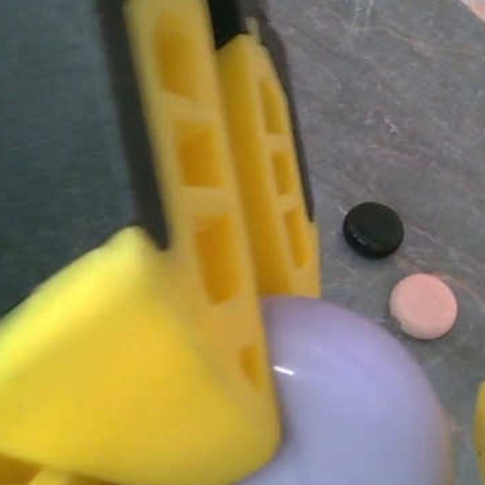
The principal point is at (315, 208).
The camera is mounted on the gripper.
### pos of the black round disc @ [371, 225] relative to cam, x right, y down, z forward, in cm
[4.4, 1.4, 42.1]

